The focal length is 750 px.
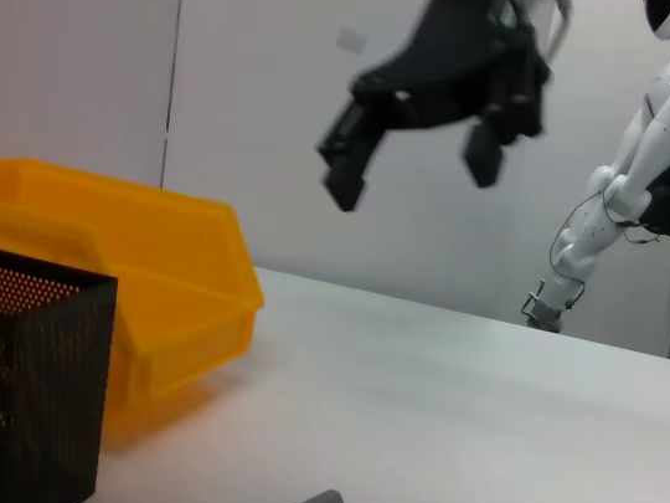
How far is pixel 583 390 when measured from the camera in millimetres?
621

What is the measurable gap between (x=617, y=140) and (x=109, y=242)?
7.070 ft

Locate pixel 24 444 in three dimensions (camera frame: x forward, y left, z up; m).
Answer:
(0.307, 0.124, -0.077)

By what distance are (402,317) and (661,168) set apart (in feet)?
4.278

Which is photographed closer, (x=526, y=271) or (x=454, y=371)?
(x=454, y=371)

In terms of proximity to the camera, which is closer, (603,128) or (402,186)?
(402,186)

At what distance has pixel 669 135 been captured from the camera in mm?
1774

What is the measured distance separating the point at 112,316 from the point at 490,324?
1.628 ft

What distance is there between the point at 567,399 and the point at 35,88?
51.0cm

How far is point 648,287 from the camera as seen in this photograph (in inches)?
95.91

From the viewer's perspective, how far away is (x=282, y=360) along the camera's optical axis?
0.589 metres

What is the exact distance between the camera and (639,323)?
2.467m

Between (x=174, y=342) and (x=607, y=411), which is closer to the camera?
(x=174, y=342)

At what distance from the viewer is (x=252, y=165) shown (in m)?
0.864

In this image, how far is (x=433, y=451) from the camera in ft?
1.553

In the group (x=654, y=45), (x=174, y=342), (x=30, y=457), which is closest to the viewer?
(x=30, y=457)

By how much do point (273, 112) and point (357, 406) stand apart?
1.398ft

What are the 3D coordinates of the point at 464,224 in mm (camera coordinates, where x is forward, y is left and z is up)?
(830, -143, 30)

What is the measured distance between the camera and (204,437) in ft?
1.465

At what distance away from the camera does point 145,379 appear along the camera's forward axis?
407 mm

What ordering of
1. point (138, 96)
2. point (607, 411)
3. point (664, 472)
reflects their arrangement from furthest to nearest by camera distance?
point (138, 96) > point (607, 411) > point (664, 472)

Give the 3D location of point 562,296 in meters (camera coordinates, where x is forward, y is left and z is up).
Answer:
(1.969, -0.594, -0.117)

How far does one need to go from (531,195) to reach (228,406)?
213.2 centimetres
